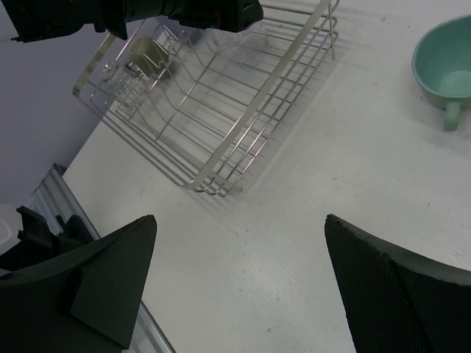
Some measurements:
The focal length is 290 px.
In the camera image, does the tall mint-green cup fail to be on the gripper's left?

yes

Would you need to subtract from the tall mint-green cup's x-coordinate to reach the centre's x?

yes

